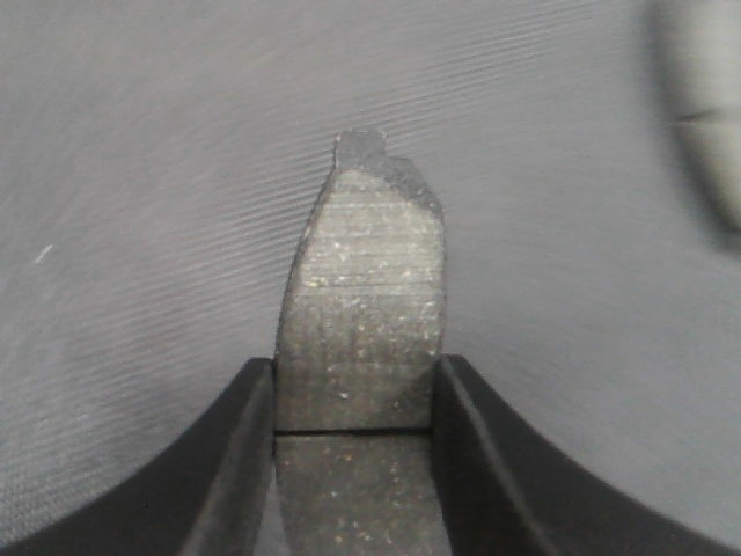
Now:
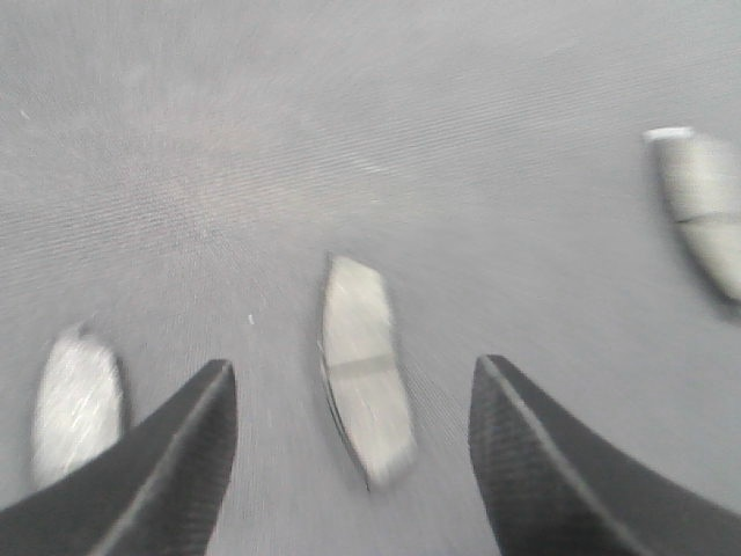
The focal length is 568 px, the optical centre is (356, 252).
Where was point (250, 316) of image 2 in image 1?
[43, 250]
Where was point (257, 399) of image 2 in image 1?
[58, 386]
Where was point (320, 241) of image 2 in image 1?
[169, 121]
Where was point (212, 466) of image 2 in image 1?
on the gripper
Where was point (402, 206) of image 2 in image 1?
[310, 68]
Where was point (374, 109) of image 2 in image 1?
out of view
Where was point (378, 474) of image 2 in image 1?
hidden
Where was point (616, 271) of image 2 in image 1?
[599, 184]
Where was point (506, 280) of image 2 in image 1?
[456, 195]
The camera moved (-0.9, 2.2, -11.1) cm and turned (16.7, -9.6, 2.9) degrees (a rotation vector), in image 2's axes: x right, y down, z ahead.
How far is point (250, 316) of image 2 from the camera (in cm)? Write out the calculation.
Same point in image 1: (43, 250)
Lens distortion: small
Without the rotation = (43, 250) rotated by (-16.7, 9.6, -2.9) degrees = (152, 428)
Shift in y = 428 − 316 = 112 px
Pixels from centre = 428 − 252 = 176 px
Depth = (focal length × move down − pixels from centre × move ahead) / shift = (568 × 2.2 − 176 × (-11.1)) / 112 = (1249.6 − (-1953.6)) / 112 = 3203.2 / 112 = 28.6 cm
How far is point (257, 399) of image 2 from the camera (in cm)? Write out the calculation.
Same point in image 1: (58, 386)
Lens distortion: small
Without the rotation = (58, 386) rotated by (-16.7, 9.6, -2.9) degrees = (155, 576)
Shift in y = 576 − 399 = 177 px
Pixels from centre = 576 − 252 = 324 px
Depth = (focal length × move down − pixels from centre × move ahead) / shift = (568 × 2.2 − 324 × (-11.1)) / 177 = (1249.6 − (-3596.4)) / 177 = 4846 / 177 = 27.4 cm
